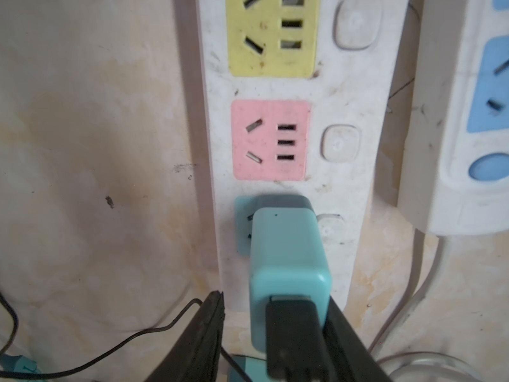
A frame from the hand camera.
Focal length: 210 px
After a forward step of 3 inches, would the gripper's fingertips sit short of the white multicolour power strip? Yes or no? no
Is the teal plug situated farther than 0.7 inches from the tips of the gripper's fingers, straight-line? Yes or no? yes
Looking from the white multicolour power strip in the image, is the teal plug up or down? down
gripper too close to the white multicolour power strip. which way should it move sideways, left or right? left
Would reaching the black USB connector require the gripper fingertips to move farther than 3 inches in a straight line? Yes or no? no
